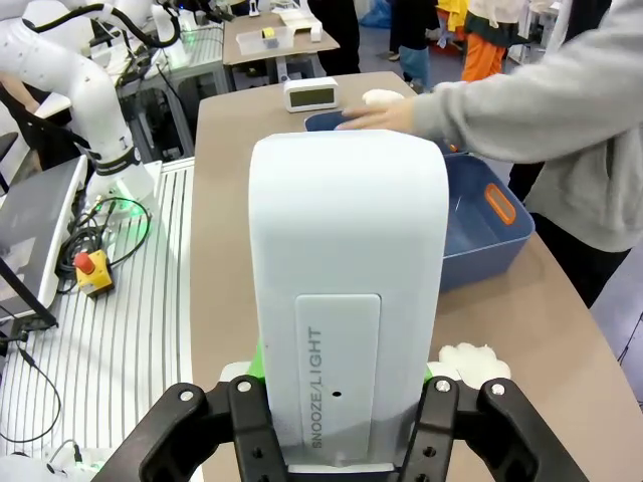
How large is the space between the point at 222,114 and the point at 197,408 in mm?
938

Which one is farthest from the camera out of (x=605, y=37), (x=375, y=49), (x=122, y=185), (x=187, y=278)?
(x=375, y=49)

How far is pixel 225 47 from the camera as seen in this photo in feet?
5.792

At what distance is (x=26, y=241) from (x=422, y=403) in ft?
3.490

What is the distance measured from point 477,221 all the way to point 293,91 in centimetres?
53.5

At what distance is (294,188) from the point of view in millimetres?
77

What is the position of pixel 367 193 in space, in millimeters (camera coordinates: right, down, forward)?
(9, -12, 76)

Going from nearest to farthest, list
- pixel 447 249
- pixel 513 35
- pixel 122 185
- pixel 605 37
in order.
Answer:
1. pixel 605 37
2. pixel 447 249
3. pixel 122 185
4. pixel 513 35

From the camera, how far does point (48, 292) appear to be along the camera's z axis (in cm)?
67.9

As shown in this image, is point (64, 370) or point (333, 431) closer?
point (333, 431)

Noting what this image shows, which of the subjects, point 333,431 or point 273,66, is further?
point 273,66

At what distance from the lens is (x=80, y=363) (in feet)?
1.985

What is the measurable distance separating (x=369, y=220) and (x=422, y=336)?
0.034m

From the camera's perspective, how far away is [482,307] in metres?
0.486

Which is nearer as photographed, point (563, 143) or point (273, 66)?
point (563, 143)

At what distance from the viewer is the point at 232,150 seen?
0.786m

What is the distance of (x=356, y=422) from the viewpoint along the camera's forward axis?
97 millimetres

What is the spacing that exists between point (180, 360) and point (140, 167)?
54.7 centimetres

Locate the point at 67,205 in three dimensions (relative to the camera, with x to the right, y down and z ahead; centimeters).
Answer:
(-71.3, -12.0, 84.6)

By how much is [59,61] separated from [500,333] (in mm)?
977

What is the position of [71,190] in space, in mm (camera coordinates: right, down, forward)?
(-734, -170, 886)

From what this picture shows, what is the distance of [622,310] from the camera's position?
4.288 feet

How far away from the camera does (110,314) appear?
0.682m
